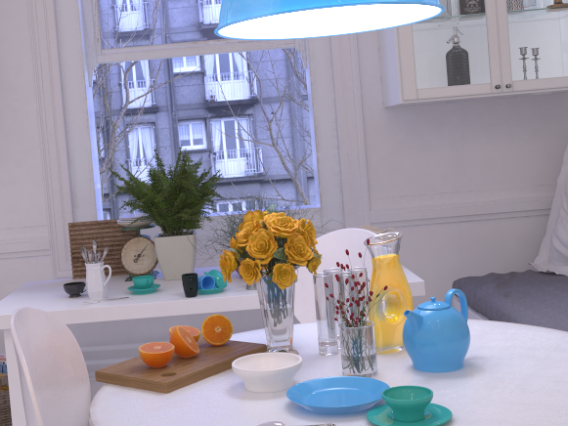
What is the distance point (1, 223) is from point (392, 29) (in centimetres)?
193

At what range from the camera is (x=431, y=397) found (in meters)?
1.52

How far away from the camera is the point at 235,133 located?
7220 mm

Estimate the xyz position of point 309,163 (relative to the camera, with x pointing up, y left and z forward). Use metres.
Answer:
(0.41, -0.21, 7.28)

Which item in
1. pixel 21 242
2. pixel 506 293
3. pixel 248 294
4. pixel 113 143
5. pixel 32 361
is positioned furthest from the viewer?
pixel 113 143

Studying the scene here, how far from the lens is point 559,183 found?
3835mm

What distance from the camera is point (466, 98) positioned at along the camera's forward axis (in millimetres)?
3564

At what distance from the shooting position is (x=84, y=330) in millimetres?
3926

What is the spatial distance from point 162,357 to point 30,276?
7.16 feet

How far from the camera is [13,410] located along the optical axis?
2.95 meters

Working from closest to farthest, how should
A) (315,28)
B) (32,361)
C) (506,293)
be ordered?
(32,361), (315,28), (506,293)

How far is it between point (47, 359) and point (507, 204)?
2664 mm

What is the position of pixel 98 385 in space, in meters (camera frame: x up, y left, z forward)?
(-0.79, 0.85, 3.94)

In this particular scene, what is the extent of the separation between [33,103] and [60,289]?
3.18 feet

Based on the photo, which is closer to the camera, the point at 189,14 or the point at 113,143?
the point at 189,14

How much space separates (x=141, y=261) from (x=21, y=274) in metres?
0.76

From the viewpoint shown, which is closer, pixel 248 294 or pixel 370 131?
pixel 248 294

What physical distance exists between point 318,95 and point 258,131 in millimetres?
3315

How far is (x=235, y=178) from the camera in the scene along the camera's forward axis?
725 cm

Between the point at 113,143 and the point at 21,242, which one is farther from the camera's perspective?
the point at 113,143

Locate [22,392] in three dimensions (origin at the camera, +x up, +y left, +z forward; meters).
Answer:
(-0.33, 0.48, 1.57)

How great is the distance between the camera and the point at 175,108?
23.5 ft

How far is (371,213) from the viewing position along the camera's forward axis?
394 cm
